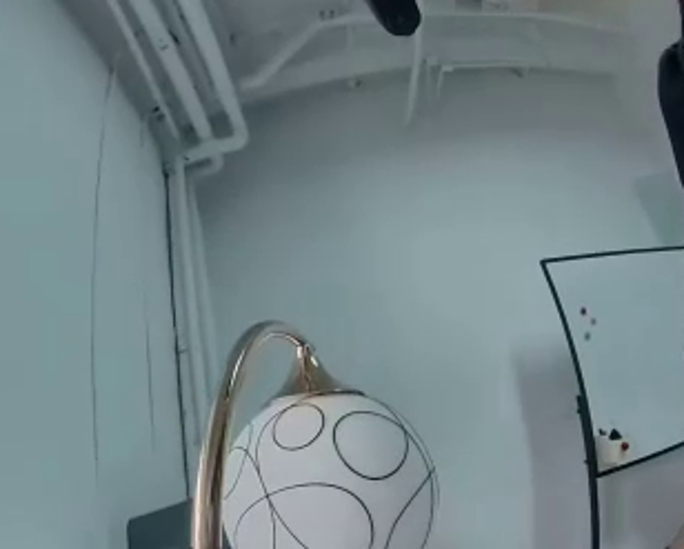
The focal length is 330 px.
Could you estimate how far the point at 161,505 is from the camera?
2.321 ft

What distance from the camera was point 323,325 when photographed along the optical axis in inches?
63.75

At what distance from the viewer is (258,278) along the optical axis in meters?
1.69

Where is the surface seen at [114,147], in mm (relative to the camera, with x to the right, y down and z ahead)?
(-763, -524, 1070)

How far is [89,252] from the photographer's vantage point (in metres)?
0.73

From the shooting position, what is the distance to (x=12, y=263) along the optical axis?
0.43 m

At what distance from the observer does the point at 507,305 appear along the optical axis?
1809 millimetres

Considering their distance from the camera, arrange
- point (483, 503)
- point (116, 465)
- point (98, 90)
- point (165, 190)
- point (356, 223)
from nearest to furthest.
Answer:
1. point (116, 465)
2. point (98, 90)
3. point (483, 503)
4. point (165, 190)
5. point (356, 223)

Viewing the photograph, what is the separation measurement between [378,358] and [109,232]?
1.23m

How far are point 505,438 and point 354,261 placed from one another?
1.10 metres

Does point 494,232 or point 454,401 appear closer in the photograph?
point 454,401

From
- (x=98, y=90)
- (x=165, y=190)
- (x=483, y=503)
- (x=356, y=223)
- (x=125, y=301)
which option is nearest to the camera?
(x=125, y=301)

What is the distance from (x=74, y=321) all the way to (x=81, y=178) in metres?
0.45

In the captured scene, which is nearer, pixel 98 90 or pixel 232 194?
pixel 98 90

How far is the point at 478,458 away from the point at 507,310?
74.0cm

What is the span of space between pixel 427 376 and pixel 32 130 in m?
1.70

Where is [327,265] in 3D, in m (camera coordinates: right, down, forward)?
(-0.070, -0.045, 1.769)

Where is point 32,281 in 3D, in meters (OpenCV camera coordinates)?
(-0.577, -0.033, 0.478)

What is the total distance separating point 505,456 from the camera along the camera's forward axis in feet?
4.83

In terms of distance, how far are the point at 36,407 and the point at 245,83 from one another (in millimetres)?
1965

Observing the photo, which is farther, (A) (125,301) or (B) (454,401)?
(B) (454,401)

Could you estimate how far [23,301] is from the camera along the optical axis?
1.436 ft

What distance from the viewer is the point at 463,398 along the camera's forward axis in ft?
5.12
